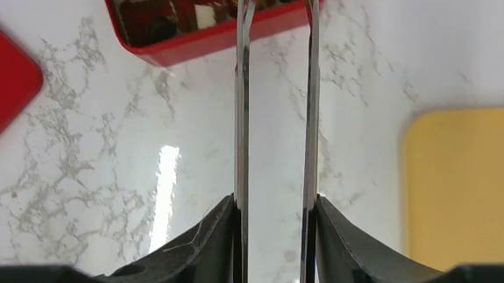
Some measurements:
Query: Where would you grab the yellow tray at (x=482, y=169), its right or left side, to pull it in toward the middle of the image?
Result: left
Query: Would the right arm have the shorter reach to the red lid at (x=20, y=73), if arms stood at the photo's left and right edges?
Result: no
